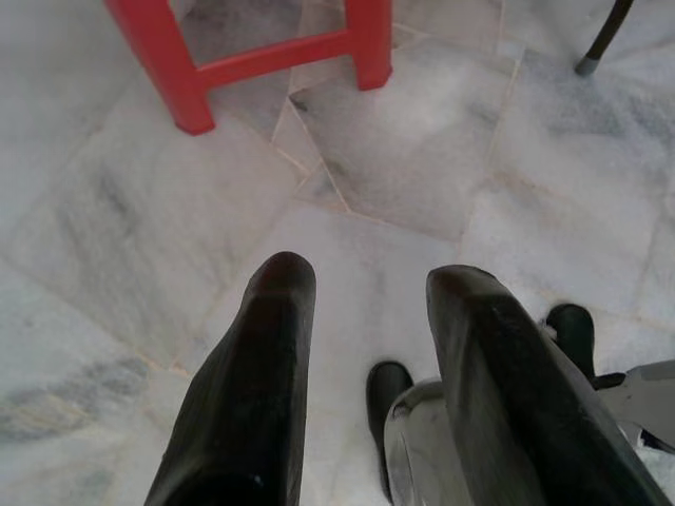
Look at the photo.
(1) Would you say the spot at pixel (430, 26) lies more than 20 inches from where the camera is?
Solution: Yes
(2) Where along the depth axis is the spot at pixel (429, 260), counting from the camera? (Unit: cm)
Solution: 64.1 centimetres or so.
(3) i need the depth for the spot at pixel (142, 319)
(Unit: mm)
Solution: I'd say 636 millimetres.
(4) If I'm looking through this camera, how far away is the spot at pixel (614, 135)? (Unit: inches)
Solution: Close to 26.4 inches.
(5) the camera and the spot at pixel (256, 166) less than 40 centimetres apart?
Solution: No
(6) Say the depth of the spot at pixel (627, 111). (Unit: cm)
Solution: About 67.6 centimetres from the camera.
